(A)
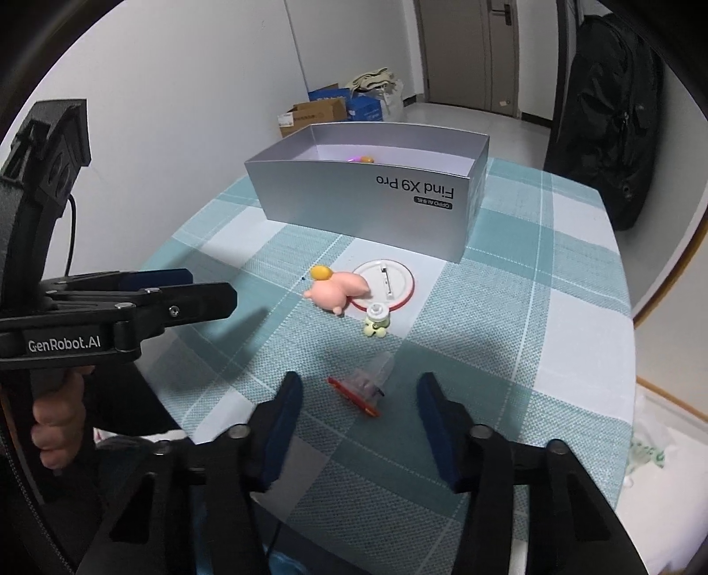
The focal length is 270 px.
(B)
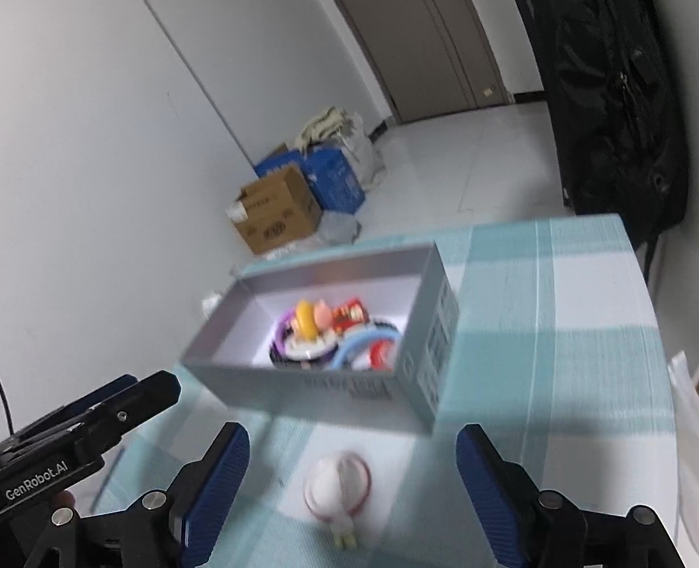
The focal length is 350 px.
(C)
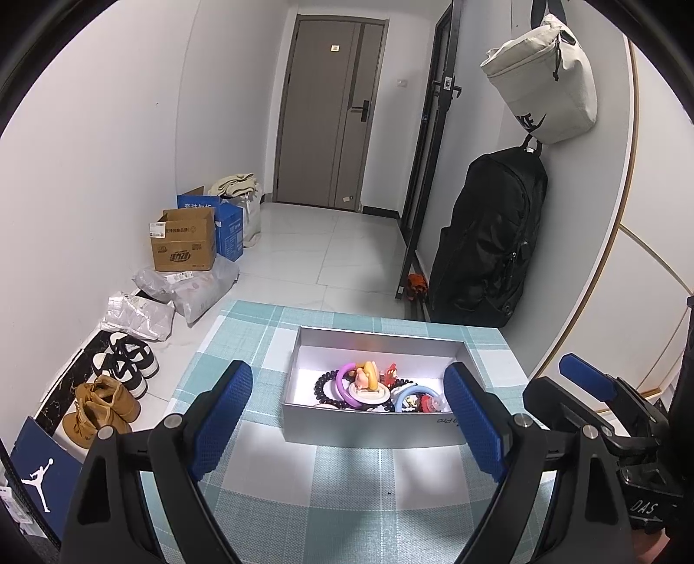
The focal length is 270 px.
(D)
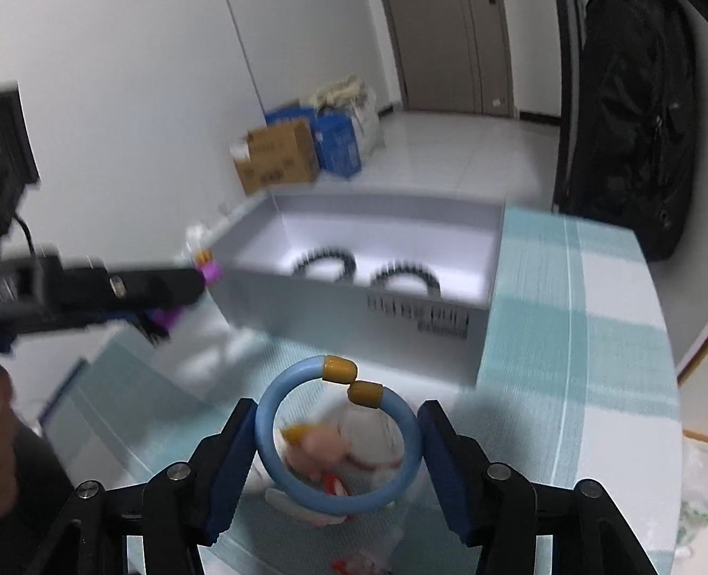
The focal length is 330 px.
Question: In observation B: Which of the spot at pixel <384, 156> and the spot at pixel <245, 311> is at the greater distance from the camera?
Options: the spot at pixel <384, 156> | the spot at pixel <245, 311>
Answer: the spot at pixel <384, 156>

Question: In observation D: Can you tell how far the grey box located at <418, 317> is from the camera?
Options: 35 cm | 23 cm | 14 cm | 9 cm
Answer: 14 cm

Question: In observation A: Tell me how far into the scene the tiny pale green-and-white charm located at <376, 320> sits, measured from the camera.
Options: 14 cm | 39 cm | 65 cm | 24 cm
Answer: 14 cm

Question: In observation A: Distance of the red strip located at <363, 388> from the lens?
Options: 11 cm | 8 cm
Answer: 11 cm

